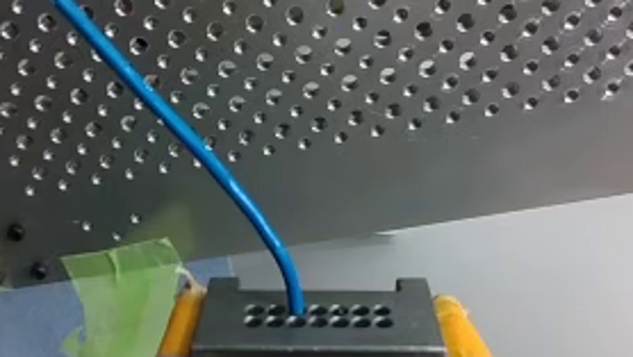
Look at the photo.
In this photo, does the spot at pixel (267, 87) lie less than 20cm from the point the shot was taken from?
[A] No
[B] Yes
A
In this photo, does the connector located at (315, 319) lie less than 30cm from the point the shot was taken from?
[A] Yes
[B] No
A
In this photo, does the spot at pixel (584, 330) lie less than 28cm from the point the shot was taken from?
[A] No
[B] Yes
A
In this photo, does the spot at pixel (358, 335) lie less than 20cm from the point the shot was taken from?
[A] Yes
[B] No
A
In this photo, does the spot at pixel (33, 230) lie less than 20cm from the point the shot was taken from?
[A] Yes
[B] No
B
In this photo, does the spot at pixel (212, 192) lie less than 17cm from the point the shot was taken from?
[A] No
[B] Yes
A
